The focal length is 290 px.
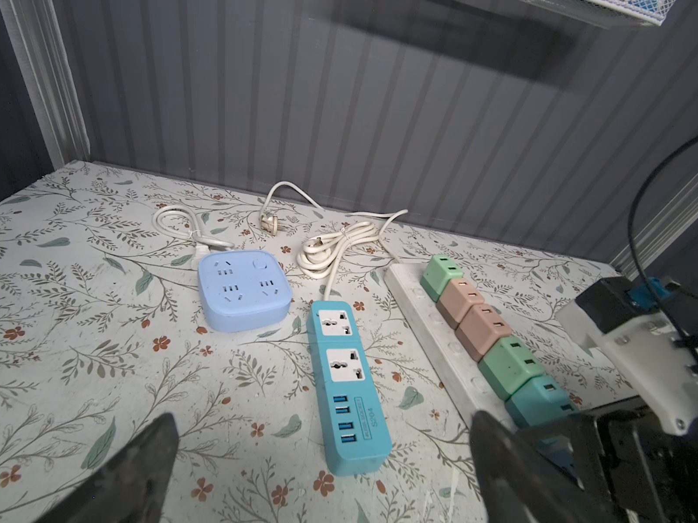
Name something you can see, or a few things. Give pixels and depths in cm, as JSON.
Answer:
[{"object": "teal strip", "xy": [339, 339], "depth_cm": 31.0}]

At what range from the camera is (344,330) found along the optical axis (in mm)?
330

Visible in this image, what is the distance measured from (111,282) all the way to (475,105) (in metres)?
0.610

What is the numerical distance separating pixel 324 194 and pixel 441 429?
0.448 metres

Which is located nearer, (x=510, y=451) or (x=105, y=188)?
(x=510, y=451)

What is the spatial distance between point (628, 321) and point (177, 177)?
67.0cm

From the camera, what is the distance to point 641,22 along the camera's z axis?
38.5 cm

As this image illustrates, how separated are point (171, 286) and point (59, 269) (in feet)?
0.407

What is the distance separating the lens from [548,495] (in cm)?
6.6

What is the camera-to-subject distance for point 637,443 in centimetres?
18.8

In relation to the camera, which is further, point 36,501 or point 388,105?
point 388,105

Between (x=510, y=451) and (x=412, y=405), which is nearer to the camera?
(x=510, y=451)

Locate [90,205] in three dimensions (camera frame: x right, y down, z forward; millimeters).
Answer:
(-385, -78, 403)

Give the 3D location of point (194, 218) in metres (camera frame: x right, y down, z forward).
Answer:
(-0.230, -0.060, 0.416)

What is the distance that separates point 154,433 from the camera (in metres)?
0.079

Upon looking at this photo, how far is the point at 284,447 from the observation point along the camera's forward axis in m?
0.248

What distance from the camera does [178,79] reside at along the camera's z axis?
471 millimetres

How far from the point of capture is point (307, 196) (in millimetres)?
598
